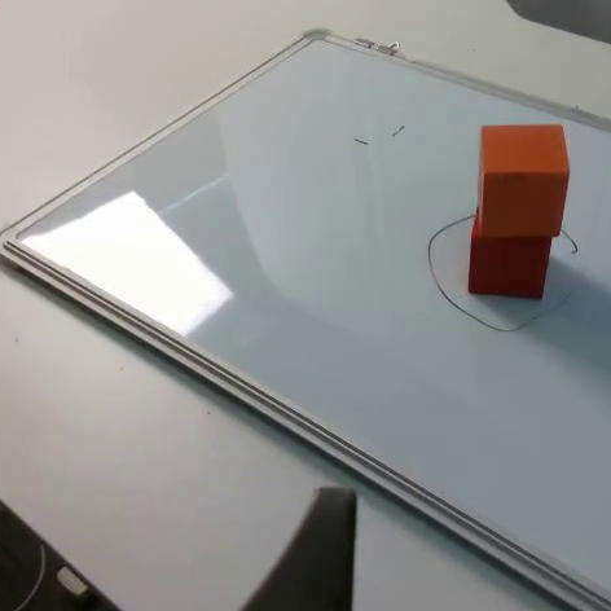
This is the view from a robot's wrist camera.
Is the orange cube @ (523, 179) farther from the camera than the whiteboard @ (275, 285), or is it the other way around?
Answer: The whiteboard is further.
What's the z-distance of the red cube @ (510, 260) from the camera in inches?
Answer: Estimated at 20.0 inches.
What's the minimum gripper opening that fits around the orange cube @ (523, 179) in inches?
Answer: Maybe 2.0 inches.
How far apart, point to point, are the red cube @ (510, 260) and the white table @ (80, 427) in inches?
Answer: About 11.4 inches, straight-line.
